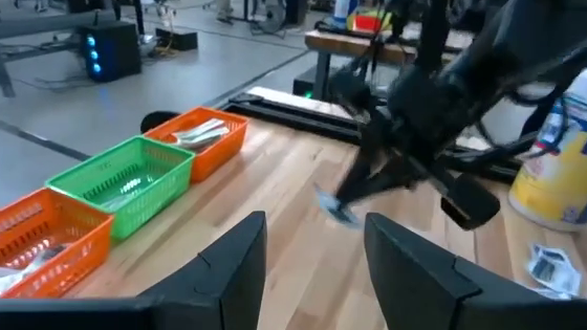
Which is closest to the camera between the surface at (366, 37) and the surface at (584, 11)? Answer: surface at (584, 11)
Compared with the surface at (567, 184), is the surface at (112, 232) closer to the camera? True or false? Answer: True
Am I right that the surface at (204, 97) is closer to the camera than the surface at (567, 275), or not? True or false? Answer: False
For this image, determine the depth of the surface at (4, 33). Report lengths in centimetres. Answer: 265
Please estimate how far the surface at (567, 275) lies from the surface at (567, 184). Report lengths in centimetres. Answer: 12
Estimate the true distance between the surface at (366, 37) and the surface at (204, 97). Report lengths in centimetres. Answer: 184
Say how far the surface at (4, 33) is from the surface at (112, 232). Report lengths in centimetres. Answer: 328
